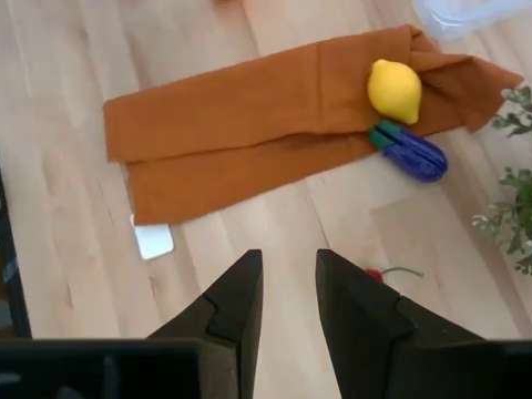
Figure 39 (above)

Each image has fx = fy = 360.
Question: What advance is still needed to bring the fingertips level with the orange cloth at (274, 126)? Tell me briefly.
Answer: Around 26 cm to go.

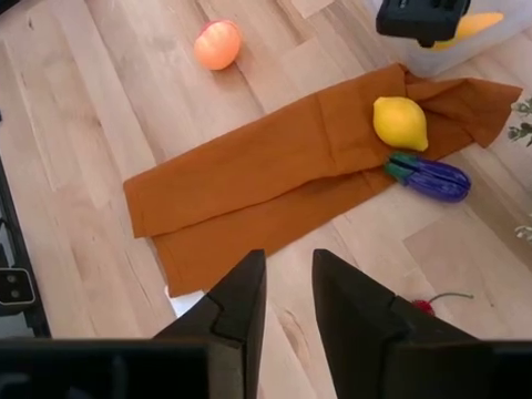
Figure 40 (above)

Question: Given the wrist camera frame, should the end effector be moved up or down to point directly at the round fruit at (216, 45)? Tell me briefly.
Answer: In the picture, up.

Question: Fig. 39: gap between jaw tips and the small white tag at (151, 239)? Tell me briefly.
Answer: 29 cm away.

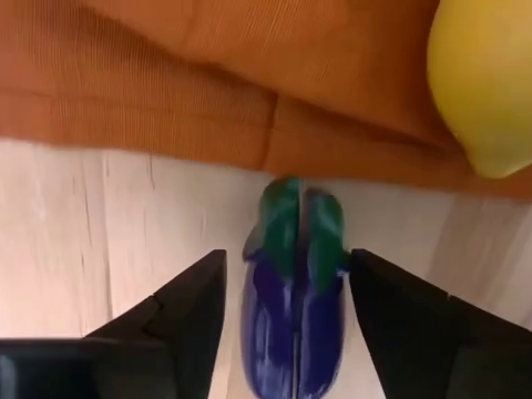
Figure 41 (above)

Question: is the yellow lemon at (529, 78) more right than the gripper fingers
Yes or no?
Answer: Yes

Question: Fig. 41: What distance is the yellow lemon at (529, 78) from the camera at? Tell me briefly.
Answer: Looks like 7 cm.

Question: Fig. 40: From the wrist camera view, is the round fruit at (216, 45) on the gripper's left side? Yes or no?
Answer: Yes

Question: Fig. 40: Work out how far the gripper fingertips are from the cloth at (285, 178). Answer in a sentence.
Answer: I'd put it at 26 cm.

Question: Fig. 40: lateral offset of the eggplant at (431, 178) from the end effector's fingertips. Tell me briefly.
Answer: Maybe 14 cm to the right.

